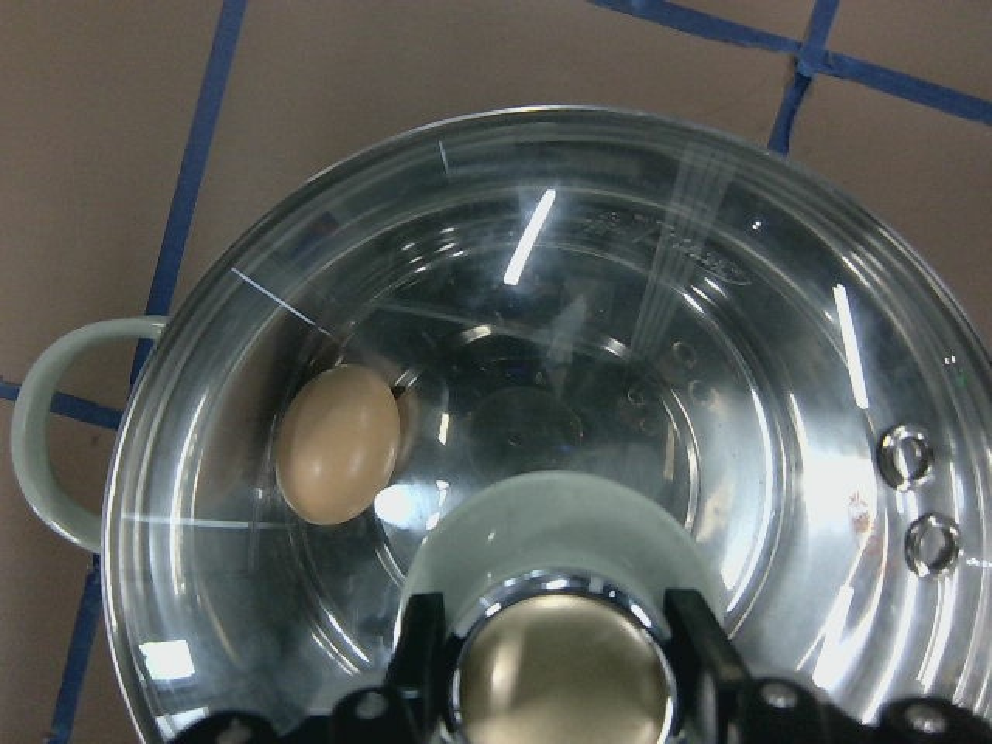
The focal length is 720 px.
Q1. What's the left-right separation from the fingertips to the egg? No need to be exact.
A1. left: 3 inches

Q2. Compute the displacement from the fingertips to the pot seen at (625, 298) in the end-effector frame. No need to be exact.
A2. right: 1 inch, up: 3 inches, forward: 5 inches

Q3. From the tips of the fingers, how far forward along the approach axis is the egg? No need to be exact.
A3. 4 inches

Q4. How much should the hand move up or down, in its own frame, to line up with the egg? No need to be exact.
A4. up: 1 inch

